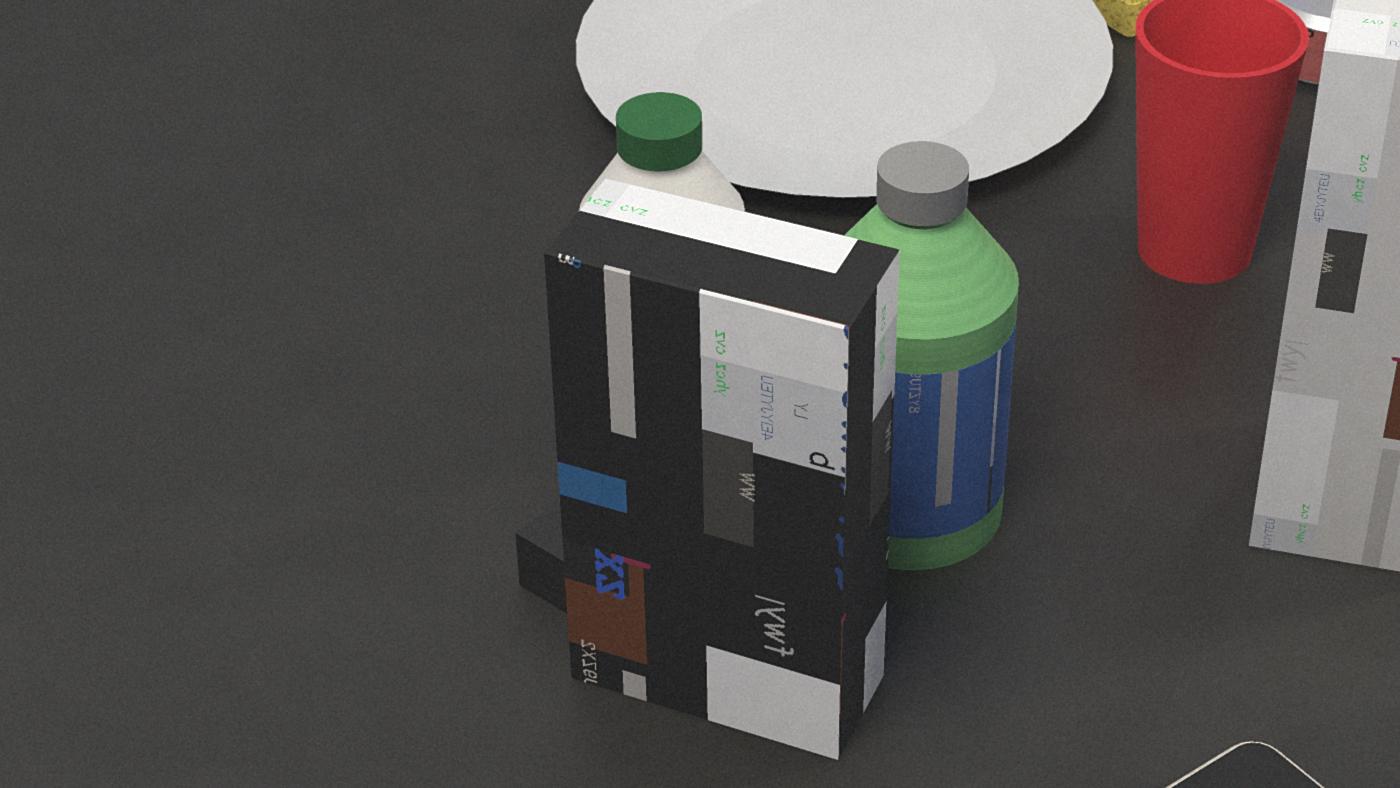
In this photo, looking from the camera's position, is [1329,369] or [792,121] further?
[792,121]

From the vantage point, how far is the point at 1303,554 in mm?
955

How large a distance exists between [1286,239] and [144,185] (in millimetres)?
475

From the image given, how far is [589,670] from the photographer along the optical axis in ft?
2.978

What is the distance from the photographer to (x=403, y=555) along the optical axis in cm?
96.4

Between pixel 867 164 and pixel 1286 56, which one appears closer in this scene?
pixel 1286 56

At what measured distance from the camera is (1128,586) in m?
0.945

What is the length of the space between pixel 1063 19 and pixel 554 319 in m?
0.466

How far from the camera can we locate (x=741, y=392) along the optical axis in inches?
31.60

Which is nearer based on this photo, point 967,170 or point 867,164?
point 967,170

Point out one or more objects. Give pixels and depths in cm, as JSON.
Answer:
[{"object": "plate", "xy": [853, 79], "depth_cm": 119.2}, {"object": "cup", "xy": [1210, 128], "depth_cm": 102.5}]

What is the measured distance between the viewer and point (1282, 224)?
3.642 feet

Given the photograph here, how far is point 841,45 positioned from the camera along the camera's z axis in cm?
121.4

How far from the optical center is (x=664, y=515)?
2.781 feet

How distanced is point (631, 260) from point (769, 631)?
0.450ft

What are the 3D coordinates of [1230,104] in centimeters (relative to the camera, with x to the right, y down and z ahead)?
(19.9, -10.8, 101.6)

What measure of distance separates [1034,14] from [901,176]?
0.360 metres

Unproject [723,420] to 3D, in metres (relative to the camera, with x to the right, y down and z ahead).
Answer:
(0.007, 0.008, 0.813)
